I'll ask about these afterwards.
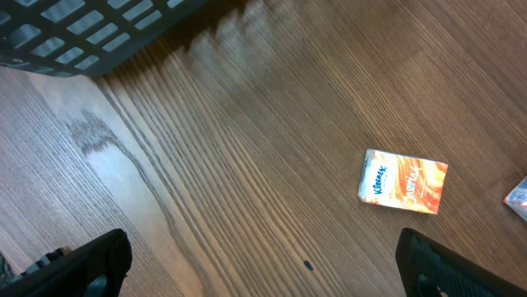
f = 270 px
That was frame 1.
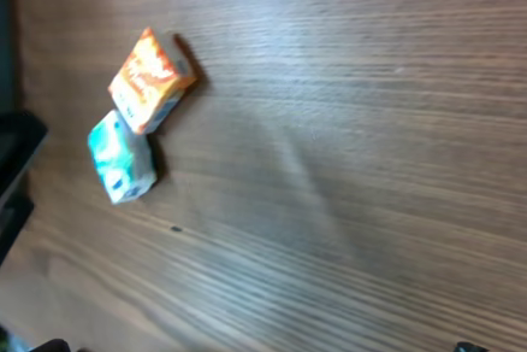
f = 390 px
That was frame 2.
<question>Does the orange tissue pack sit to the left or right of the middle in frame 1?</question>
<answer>Right</answer>
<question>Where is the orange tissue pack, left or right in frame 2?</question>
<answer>Left</answer>
